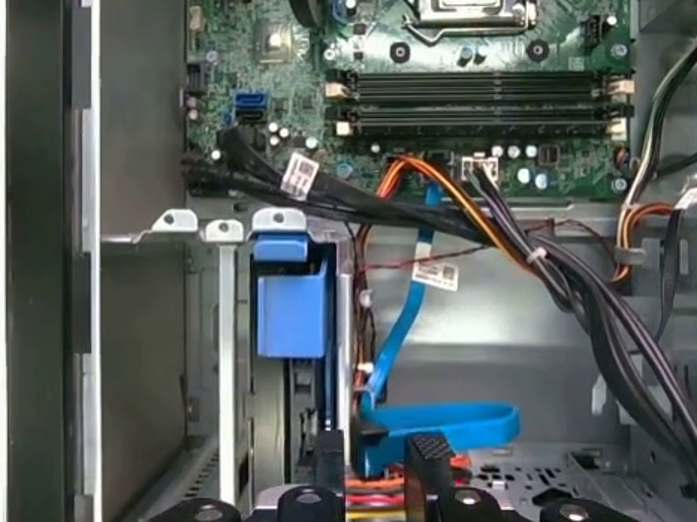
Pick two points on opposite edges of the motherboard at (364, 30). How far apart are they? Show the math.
Real span ≈ 24.7 cm
Edge pixels: (186, 29), (630, 32)
Span in the image = √((630 − 186)² + (32 − 29)²) = 444 px
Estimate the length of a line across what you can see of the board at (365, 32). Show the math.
Real span ≈ 24.7 cm
Edge pixels: (187, 32), (628, 32)
Span in the image = 628 − 187 = 441 px
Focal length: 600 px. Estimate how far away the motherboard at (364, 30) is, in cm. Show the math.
Distance = focal length × real span / span in the image = 600 × 24.7 / 444 = 33.4 cm
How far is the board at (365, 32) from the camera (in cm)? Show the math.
Distance = focal length × real span / span in the image = 600 × 24.7 / 441 = 33.6 cm
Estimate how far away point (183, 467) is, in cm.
30.3
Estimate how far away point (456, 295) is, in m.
0.349
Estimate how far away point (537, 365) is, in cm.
34.5
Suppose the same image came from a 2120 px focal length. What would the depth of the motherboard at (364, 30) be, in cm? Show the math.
Distance = focal length × real span / span in the image = 2120 × 24.7 / 444 = 117.9 cm
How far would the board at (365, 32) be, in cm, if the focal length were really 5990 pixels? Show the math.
Distance = focal length × real span / span in the image = 5990 × 24.7 / 441 = 335.5 cm
